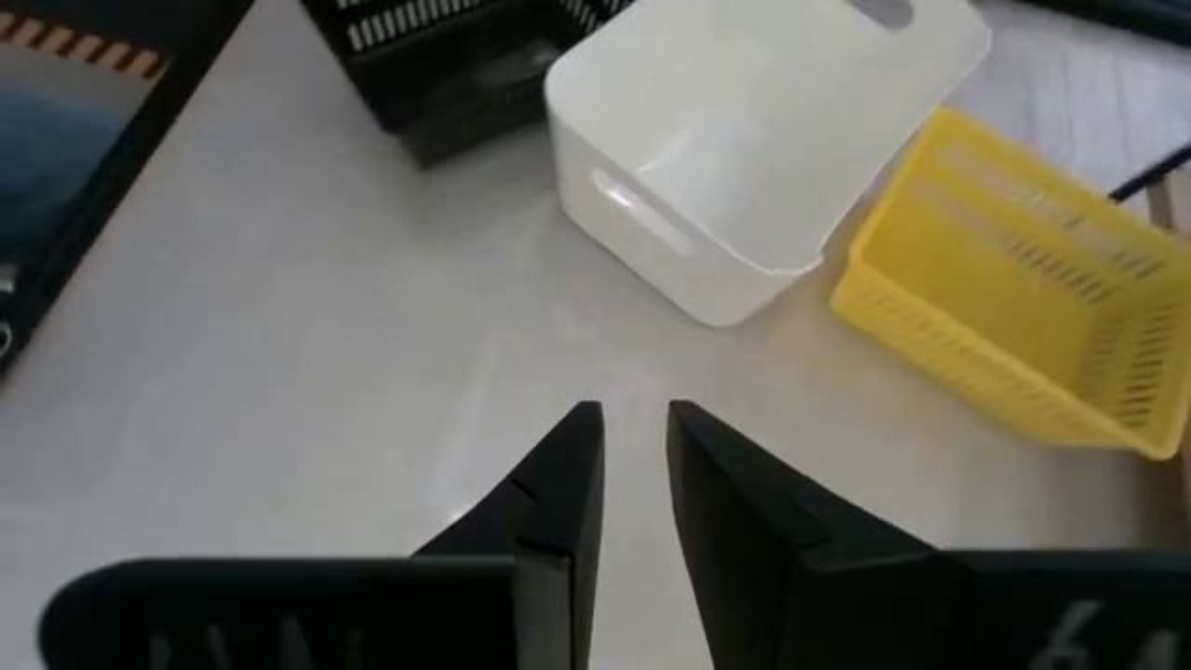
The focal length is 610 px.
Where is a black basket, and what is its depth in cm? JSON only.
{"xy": [443, 58], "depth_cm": 35.1}
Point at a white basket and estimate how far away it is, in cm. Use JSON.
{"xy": [737, 105], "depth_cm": 36.0}
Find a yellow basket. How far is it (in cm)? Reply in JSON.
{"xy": [1015, 281], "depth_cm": 33.3}
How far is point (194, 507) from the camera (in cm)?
25.7
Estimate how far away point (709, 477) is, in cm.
8.2
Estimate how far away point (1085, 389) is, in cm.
30.0
